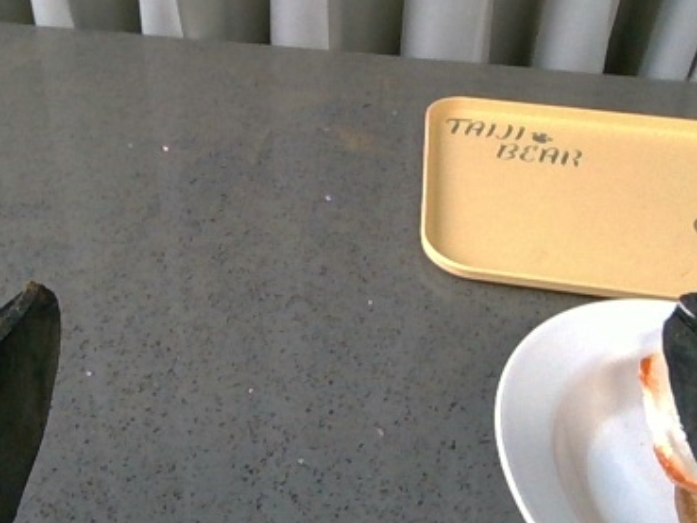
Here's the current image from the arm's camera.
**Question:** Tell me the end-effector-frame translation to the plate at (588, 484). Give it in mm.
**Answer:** 130 millimetres to the right, 235 millimetres down, 145 millimetres forward

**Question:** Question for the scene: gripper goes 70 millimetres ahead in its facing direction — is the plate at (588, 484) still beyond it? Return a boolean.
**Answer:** True

